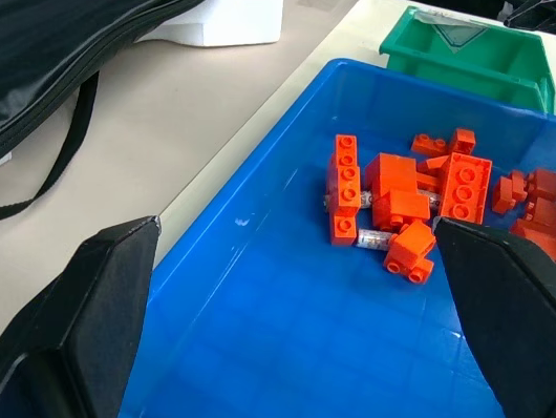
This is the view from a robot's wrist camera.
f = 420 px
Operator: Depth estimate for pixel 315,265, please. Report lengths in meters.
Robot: 0.281 meters.
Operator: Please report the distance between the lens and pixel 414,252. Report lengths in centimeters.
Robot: 25.9 centimeters.
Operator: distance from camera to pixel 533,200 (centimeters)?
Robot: 33.6 centimeters.
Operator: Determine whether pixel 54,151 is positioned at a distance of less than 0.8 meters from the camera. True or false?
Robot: True.
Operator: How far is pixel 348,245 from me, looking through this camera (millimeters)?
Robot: 293 millimeters.
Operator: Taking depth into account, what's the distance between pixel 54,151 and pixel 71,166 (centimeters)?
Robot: 2.2 centimeters.
